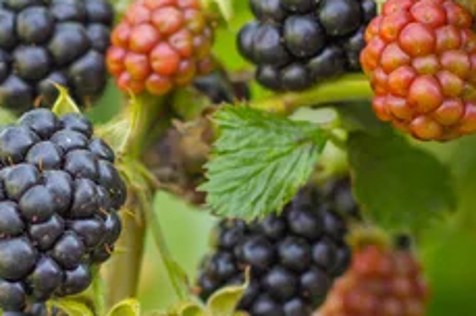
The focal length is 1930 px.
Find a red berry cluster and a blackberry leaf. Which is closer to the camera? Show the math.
Red berry cluster: at (375, 306), depth ≈ 28.4 cm
Blackberry leaf: at (260, 161), depth ≈ 24.4 cm
Depths: 24.4 < 28.4
Closer to the camera: blackberry leaf
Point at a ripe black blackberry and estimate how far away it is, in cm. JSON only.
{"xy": [40, 208], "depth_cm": 22.9}
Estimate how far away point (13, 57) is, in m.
0.27
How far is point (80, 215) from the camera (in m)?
0.23
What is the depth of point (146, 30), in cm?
24.8
